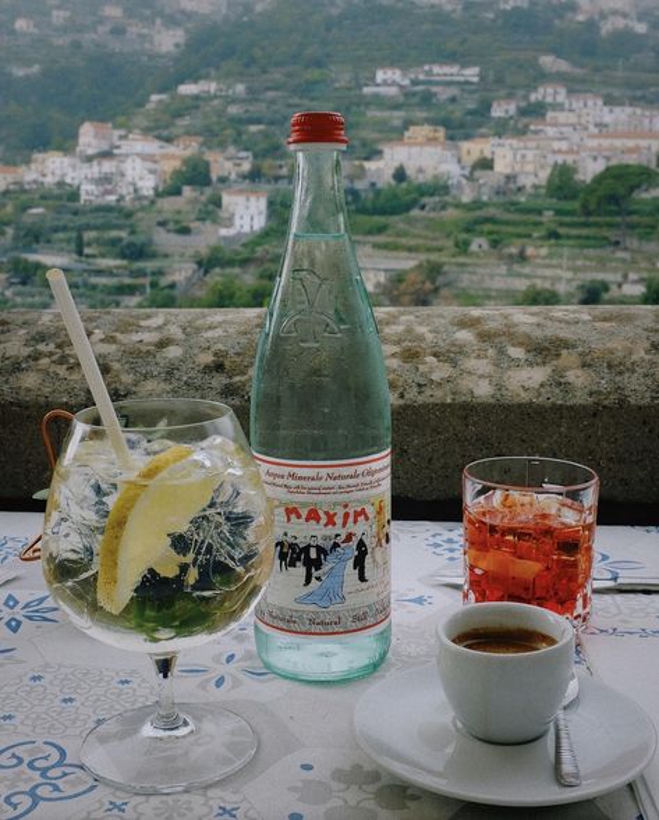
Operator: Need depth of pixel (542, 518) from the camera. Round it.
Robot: 86 cm
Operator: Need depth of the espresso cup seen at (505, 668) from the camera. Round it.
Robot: 69 cm
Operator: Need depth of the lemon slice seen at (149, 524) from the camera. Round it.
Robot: 69 cm
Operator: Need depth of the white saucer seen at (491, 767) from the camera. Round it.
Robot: 69 cm
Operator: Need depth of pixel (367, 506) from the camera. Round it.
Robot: 80 cm
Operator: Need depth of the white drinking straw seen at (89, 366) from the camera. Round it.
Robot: 72 cm
